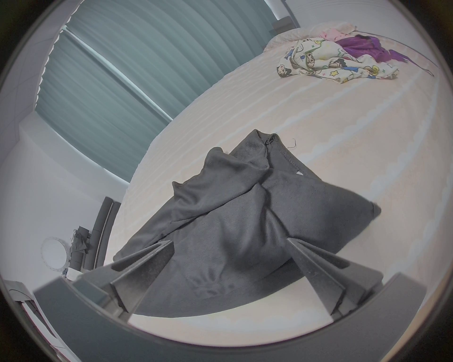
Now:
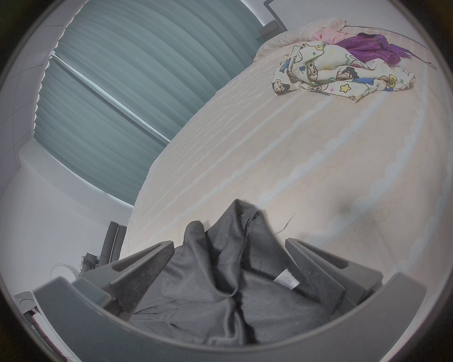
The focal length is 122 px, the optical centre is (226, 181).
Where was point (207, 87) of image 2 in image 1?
[216, 71]
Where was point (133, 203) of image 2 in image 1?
[130, 178]
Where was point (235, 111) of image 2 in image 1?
[242, 89]
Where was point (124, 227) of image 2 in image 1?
[119, 203]
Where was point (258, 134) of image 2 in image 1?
[261, 102]
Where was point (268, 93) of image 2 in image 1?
[273, 76]
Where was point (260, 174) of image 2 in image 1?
[260, 126]
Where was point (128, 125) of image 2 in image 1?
[133, 101]
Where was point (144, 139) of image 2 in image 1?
[148, 116]
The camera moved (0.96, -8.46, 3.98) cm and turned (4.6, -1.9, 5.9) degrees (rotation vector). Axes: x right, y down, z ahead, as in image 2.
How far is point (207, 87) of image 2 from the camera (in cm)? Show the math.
In image 1: (216, 71)
Lens distortion: too large to triangulate
Depth by eye ≈ 115.8 cm
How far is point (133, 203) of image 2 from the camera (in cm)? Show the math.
In image 1: (130, 178)
Lens distortion: too large to triangulate
Depth by eye ≈ 199.4 cm
